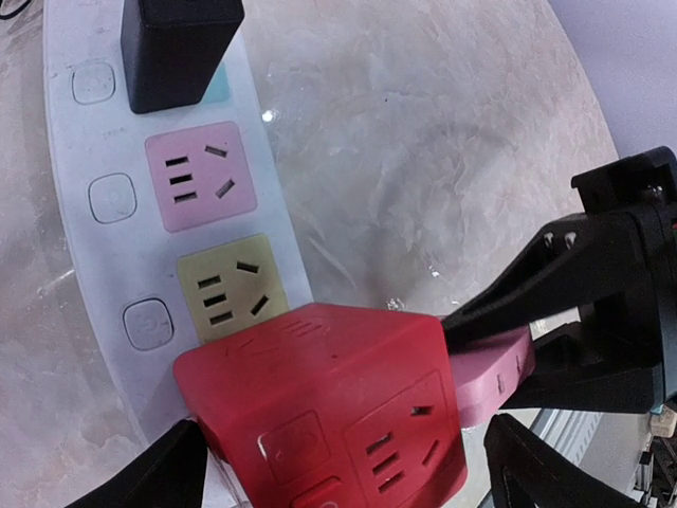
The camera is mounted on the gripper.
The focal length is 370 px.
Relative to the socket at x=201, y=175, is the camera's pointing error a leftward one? No.
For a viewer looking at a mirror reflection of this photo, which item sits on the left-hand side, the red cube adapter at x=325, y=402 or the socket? The red cube adapter.
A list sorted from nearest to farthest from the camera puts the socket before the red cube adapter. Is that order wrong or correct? Wrong.
